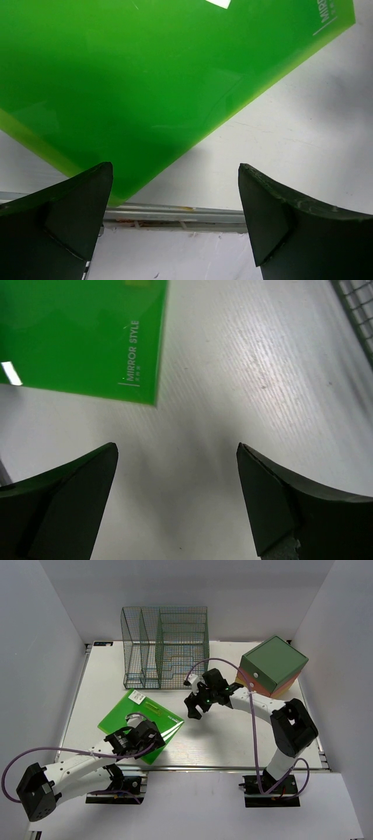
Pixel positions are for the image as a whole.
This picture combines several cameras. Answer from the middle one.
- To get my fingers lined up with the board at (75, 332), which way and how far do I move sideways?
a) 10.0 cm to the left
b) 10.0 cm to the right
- a
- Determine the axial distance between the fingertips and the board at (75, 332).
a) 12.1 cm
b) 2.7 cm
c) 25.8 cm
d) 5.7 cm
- a
